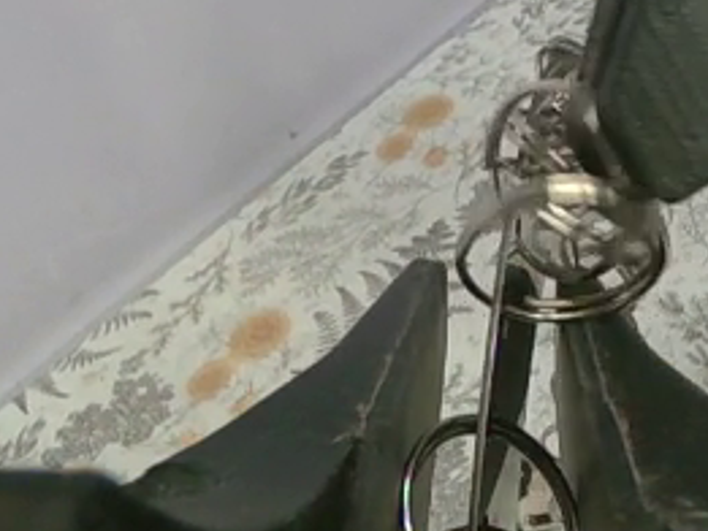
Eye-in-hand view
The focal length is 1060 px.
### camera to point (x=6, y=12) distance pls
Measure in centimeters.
66.0

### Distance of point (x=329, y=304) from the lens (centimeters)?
67.8

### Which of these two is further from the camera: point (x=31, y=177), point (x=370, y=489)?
point (x=31, y=177)

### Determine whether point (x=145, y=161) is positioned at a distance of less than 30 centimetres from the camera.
No.

